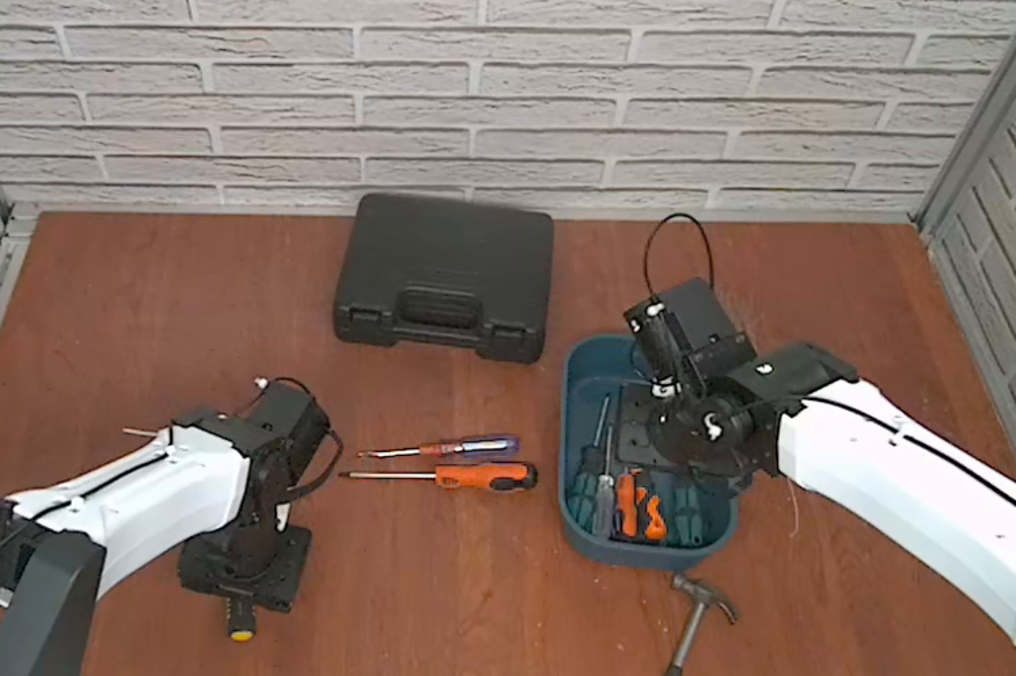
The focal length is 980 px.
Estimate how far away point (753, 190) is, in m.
1.250
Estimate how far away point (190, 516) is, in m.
0.616
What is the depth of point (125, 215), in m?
1.255
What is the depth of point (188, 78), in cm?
112.1
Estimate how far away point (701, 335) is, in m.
0.689
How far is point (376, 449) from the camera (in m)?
1.019
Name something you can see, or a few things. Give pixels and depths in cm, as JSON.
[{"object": "black plastic tool case", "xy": [394, 245], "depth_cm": 116.4}]
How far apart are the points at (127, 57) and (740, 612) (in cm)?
86.1
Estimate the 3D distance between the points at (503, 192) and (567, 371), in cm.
32.8
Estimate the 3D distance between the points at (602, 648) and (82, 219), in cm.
81.9
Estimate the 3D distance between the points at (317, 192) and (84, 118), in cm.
29.1
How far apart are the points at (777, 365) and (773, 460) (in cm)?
6.2
